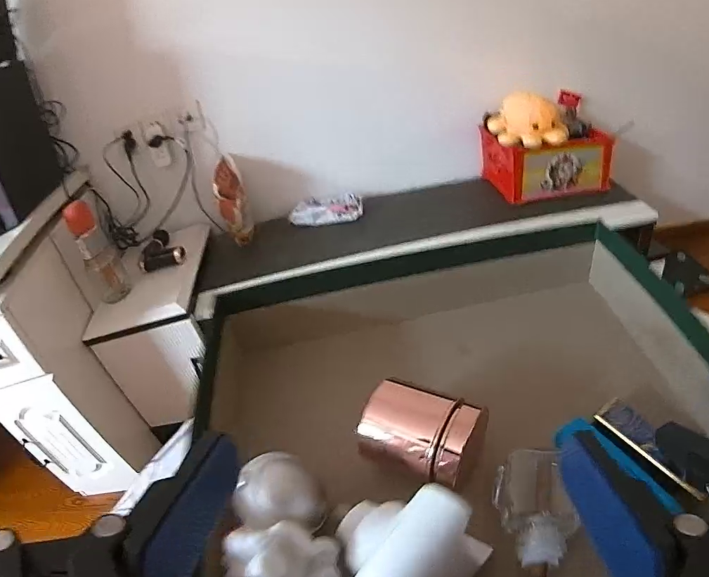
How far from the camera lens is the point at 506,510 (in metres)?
0.17

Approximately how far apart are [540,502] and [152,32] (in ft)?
3.88

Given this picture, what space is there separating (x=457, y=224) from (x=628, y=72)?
2.699 ft

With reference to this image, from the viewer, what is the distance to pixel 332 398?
0.26 meters

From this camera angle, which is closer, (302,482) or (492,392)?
(302,482)

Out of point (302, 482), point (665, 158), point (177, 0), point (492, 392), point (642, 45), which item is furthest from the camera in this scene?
point (665, 158)

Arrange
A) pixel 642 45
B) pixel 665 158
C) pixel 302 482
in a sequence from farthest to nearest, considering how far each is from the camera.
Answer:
pixel 665 158
pixel 642 45
pixel 302 482

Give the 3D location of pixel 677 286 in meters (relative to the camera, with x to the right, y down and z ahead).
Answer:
(1.154, -0.027, 1.242)

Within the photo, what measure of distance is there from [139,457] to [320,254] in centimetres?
72.5

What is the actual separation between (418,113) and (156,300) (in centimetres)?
81.6

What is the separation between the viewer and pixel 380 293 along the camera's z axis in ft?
0.97

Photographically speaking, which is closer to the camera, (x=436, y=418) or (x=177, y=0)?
(x=436, y=418)

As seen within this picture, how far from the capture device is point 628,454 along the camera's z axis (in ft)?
0.59

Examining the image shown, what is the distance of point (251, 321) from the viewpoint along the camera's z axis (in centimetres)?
29.1

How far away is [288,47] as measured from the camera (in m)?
0.96

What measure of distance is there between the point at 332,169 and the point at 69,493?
1270mm

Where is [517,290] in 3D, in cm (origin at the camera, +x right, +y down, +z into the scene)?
(12.1, 0.0, 30.6)

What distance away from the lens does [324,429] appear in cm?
24.5

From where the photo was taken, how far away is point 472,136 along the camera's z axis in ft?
3.79

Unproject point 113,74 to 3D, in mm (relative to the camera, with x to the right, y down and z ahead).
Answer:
(-639, -559, 904)

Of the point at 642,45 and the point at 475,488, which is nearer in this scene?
the point at 475,488

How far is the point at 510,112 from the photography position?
3.203 feet

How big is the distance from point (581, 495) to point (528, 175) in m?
1.06
